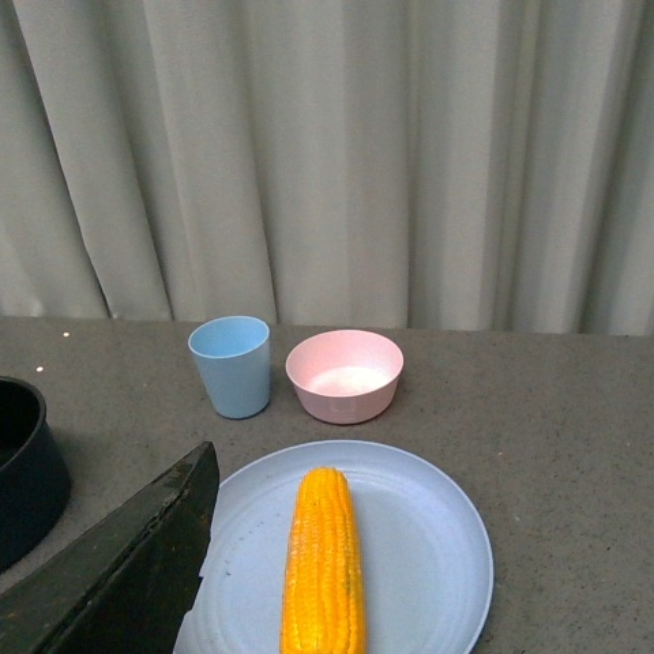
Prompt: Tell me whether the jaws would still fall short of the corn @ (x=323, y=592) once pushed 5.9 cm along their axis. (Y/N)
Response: Y.

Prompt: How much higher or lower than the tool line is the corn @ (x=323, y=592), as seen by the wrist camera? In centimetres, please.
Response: 22.9 cm down.

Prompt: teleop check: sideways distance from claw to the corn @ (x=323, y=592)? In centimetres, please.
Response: 4.6 cm left.

